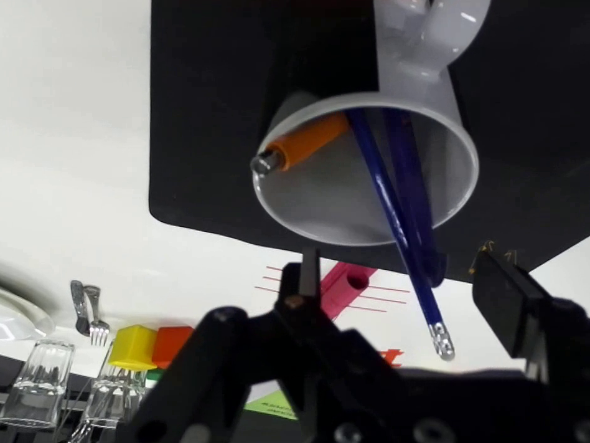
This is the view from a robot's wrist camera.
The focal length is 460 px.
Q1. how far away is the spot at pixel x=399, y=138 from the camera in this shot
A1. Its depth is about 19.4 centimeters.

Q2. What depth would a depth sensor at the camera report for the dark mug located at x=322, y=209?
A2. It's about 21.8 centimeters away.

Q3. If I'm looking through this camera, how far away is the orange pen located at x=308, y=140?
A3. I'd estimate 17.5 centimeters.

